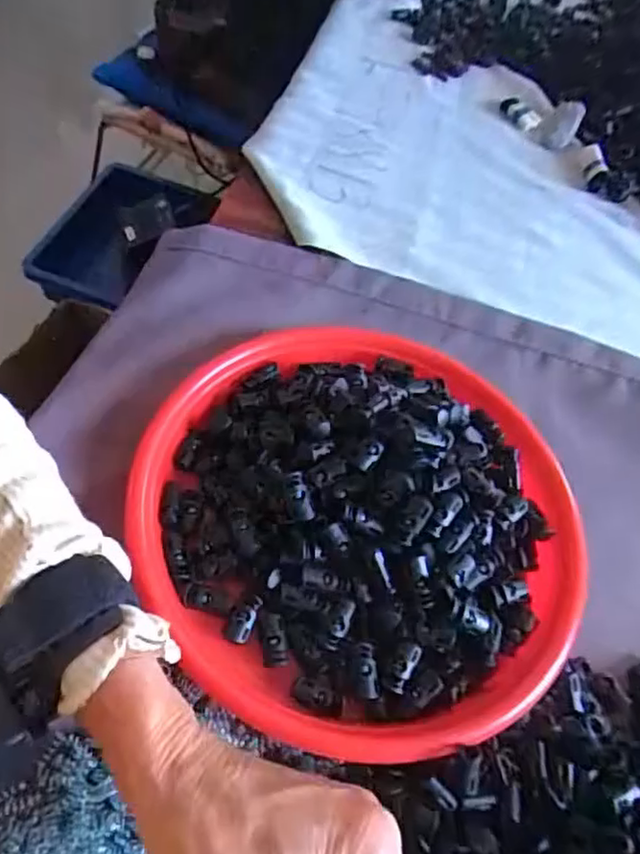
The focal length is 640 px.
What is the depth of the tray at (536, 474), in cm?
36.7
